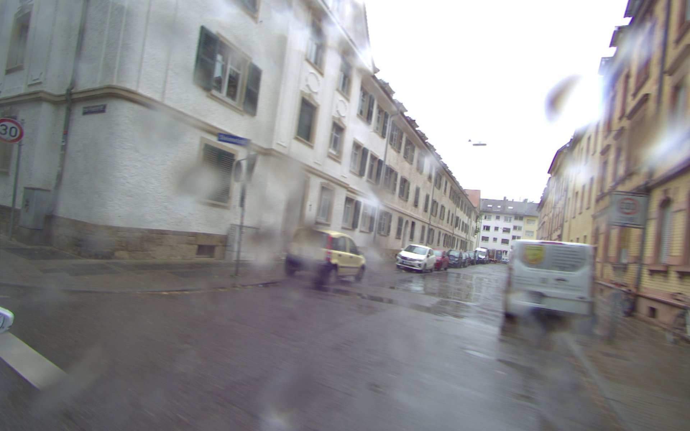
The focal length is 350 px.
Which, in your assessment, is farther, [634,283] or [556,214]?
[556,214]

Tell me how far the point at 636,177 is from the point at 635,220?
7778 millimetres

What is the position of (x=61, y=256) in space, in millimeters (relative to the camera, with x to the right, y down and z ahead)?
(-6916, 747, 8608)

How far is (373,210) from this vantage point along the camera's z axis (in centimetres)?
2230

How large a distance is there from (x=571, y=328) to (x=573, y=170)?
2679 cm

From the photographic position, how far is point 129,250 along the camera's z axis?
27.8 feet

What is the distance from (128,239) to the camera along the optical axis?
27.6 feet

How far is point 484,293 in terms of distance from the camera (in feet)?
41.9

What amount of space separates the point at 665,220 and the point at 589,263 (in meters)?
5.18

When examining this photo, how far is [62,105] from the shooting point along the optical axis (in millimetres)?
9371

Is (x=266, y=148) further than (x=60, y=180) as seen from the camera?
Yes

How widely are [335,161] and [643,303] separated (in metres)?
12.4

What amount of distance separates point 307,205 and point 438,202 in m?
28.1

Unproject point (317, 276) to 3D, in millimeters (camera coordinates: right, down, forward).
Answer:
(-885, 1505, 10905)

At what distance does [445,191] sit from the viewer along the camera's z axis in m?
42.0

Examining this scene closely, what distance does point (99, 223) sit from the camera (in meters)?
7.95

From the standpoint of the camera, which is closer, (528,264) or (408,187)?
(528,264)

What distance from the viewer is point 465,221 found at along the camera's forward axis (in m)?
62.5

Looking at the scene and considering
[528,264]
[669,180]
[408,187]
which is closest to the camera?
[528,264]

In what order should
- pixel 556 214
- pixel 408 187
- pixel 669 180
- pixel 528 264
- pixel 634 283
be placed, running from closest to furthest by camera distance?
pixel 528 264 → pixel 669 180 → pixel 634 283 → pixel 408 187 → pixel 556 214

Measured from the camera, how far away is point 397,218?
27260 mm

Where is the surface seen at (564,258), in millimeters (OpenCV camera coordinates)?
(4877, 711, 7931)

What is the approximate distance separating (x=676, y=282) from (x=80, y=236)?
575 inches
